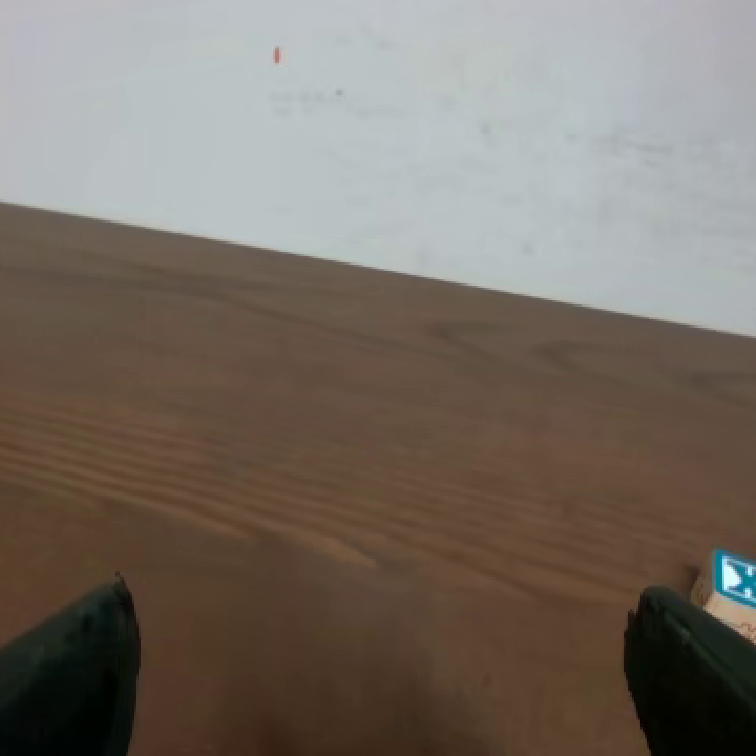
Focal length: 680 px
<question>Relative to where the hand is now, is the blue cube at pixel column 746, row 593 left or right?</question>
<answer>I'd say right.</answer>
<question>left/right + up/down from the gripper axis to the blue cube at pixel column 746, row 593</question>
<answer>Move 6.1 in right and 5.4 in down.</answer>
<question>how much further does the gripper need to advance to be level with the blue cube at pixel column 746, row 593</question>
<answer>5.9 in more.</answer>
